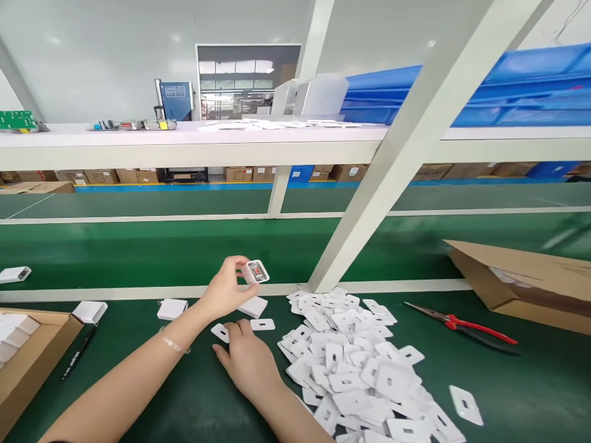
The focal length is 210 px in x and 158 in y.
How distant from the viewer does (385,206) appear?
390mm

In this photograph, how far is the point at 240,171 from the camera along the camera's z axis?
125.51 inches

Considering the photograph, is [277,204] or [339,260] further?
[277,204]

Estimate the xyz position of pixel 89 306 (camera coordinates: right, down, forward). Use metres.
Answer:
(-0.435, 0.252, 0.334)

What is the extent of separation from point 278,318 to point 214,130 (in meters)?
0.496

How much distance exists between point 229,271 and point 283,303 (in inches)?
8.65

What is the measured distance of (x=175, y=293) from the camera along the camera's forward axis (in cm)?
43.0

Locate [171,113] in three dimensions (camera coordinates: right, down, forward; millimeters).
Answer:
(-1548, -1891, 2376)

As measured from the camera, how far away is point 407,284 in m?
0.673

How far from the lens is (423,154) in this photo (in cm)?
33.9

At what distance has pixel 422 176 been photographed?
14.461 feet

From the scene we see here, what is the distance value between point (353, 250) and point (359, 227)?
74 millimetres

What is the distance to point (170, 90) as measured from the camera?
2.157 metres

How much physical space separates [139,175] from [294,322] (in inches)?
137.14

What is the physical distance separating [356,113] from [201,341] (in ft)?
2.564

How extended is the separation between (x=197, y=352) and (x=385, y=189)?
0.492 m

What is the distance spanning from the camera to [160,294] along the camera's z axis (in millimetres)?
416

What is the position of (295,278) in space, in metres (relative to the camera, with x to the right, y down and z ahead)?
(-0.005, 0.384, 1.129)

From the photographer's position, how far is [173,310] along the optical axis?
1.265 ft
